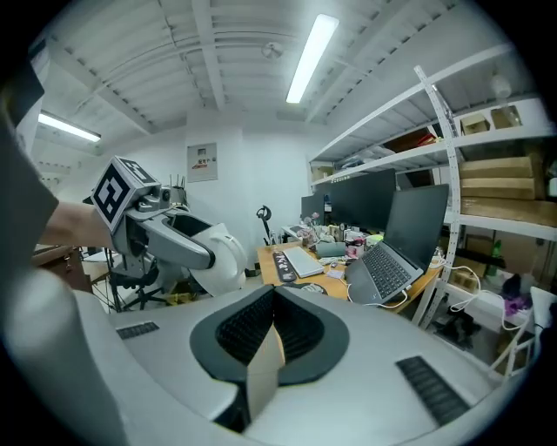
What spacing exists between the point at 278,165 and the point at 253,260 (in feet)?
5.35

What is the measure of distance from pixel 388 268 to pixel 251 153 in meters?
2.15

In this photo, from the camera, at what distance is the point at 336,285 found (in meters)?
0.53

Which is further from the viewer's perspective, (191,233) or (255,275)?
(255,275)

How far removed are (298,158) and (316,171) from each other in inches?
16.84

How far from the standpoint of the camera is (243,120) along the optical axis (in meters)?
1.83

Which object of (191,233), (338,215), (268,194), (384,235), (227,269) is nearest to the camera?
(227,269)

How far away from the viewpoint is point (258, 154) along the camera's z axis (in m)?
1.98

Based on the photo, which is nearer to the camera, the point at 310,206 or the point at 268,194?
the point at 310,206

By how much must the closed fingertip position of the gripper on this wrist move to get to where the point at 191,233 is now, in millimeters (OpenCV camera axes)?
(-137, -32, 102)

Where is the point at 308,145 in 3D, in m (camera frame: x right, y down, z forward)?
(0.645, -1.373, 2.176)

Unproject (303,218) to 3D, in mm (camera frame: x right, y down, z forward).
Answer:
(449, -40, 1937)

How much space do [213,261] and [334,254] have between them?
82.4cm

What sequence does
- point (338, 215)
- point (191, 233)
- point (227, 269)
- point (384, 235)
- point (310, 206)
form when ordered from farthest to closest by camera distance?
point (310, 206) > point (338, 215) > point (384, 235) > point (191, 233) > point (227, 269)

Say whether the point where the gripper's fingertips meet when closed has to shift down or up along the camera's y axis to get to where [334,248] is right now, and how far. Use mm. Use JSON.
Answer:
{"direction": "down", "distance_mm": 126}

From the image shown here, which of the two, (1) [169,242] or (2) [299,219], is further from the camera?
(2) [299,219]

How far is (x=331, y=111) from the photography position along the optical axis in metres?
2.02

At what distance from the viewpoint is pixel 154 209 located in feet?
0.45

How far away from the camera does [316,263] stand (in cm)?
70.0

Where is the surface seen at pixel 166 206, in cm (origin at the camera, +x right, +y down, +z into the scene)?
(-16.2, -2.3, 16.7)

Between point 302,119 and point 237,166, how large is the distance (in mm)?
1593

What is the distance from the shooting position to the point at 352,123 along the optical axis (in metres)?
1.71

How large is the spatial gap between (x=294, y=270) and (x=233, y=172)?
168.1cm

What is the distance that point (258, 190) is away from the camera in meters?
2.03

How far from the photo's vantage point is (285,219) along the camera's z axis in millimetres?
2193

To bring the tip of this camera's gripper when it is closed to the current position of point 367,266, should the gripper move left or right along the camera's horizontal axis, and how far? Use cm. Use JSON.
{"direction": "right", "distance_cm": 41.4}

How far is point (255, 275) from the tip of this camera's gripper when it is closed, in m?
2.24
